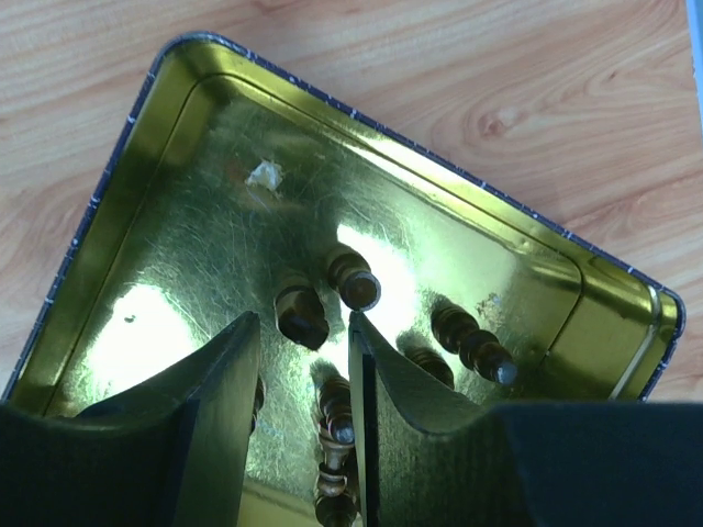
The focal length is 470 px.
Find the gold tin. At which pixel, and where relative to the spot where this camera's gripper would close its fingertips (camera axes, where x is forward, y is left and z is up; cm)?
(190, 132), offset (1.4, 4.1, 6.5)

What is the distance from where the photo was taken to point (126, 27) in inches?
6.16

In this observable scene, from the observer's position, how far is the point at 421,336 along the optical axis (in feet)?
0.628

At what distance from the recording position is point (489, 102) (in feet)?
0.590

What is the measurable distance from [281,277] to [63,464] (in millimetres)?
137

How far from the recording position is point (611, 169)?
0.192 metres

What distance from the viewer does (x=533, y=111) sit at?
0.183m

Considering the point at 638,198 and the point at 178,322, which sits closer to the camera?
the point at 178,322

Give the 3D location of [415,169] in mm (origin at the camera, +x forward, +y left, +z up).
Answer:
(175, -23, 34)

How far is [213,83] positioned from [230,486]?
0.418ft

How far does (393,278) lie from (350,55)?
84 mm

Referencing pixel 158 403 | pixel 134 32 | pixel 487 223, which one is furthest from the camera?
pixel 487 223

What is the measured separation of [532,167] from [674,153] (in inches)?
2.34

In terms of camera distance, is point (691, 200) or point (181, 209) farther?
point (691, 200)

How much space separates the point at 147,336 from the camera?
0.575 ft

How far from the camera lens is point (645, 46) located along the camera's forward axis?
0.606 ft

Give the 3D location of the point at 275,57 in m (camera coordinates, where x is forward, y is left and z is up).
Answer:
(0.166, 0.027, 0.073)

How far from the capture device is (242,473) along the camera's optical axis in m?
0.114
